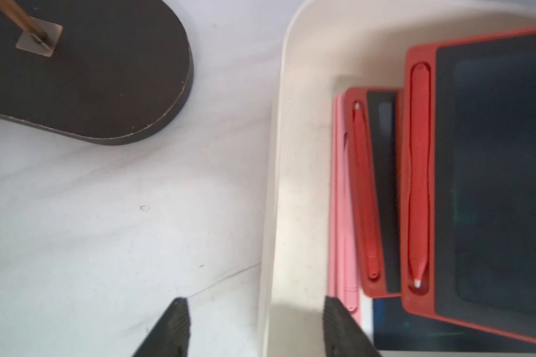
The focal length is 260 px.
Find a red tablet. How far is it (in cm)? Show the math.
Pixel: (505, 178)
Edge pixels: (504, 32), (504, 334)
Apparent span = 334 - 32 = 302 px
Real span ≈ 13.8 cm
Distance from the camera = focal length × real span / apparent span = 260 × 13.8 / 302 = 11.9 cm
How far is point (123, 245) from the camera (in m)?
0.19
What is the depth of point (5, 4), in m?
0.16
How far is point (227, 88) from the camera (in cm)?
21.4
